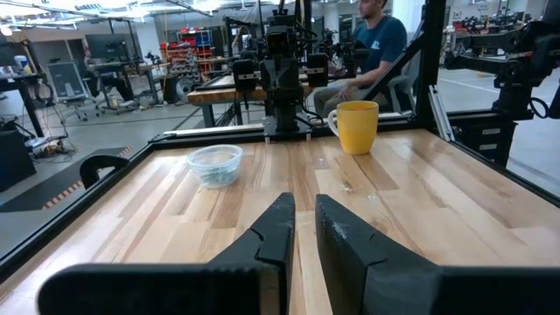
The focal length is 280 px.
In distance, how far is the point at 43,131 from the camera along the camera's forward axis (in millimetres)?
4006

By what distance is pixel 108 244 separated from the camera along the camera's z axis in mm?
394

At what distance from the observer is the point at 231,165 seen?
0.522 meters

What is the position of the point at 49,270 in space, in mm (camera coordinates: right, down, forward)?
(-293, 139, 353)

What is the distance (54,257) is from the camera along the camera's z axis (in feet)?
1.232

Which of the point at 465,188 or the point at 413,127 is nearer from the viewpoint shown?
the point at 465,188

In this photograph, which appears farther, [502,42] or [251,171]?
[502,42]

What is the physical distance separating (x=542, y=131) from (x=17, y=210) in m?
4.754

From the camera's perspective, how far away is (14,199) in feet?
8.249

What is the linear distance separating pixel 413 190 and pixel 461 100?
10.074ft

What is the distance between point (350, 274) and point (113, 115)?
5654mm

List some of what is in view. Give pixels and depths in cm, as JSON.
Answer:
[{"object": "orange cup", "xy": [356, 125], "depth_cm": 58.5}]

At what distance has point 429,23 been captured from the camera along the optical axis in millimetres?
648

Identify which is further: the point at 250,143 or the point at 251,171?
the point at 250,143

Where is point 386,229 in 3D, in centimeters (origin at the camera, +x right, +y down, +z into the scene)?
(13.8, 9.2, 37.5)

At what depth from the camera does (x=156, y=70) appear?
4.756 m

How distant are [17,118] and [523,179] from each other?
512.7cm

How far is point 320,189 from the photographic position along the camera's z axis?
491mm
